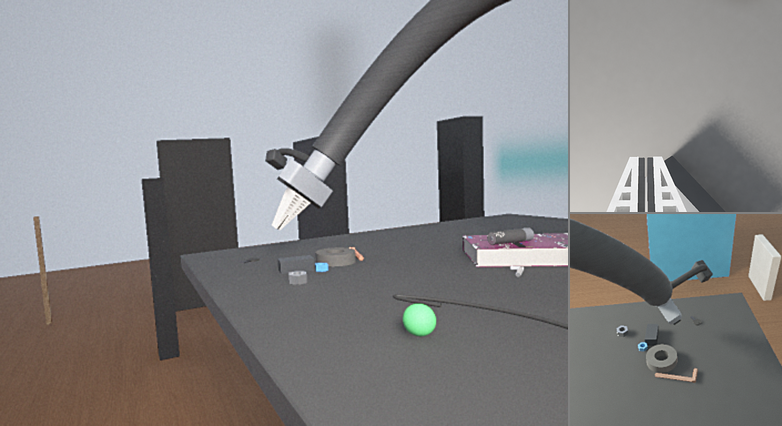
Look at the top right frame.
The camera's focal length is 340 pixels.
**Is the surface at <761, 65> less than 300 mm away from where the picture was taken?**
Yes

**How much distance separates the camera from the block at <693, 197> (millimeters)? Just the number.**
179

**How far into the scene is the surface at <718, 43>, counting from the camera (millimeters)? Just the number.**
177

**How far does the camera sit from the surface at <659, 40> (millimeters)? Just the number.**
191

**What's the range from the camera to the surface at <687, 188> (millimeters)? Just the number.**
182

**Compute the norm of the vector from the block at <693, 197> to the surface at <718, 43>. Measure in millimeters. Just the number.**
82

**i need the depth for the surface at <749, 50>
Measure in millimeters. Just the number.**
172

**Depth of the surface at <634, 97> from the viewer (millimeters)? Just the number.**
202

